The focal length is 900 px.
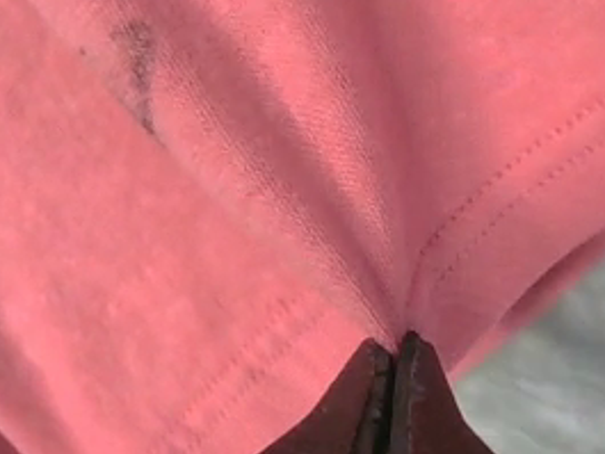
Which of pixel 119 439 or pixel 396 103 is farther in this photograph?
pixel 119 439

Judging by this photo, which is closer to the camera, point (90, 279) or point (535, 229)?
point (535, 229)

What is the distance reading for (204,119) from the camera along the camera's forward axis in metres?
0.156

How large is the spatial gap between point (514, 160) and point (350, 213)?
0.030m

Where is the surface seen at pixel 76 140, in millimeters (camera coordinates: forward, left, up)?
(180, 43, 17)

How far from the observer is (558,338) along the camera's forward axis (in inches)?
6.86

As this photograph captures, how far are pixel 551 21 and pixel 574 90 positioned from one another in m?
0.012

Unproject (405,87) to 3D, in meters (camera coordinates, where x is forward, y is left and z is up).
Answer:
(0.156, -0.018, 0.024)

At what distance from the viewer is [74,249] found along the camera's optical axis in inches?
7.50

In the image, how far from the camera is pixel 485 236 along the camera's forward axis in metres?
0.157

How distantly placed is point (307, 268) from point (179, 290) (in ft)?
0.117

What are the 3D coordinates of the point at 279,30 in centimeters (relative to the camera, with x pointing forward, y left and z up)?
(15.1, 0.3, 3.2)

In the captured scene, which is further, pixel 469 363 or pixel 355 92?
pixel 469 363

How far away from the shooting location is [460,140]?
15.6cm

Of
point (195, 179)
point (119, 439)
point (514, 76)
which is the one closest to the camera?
point (514, 76)

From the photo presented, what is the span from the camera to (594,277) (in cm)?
16.7

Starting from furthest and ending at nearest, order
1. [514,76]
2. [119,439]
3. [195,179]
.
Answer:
[119,439] → [195,179] → [514,76]

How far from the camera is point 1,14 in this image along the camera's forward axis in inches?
6.82

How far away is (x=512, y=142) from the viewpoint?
152 millimetres

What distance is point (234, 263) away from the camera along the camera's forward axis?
0.599 feet

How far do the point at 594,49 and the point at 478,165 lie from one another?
2.8cm

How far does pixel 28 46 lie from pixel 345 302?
2.96 inches
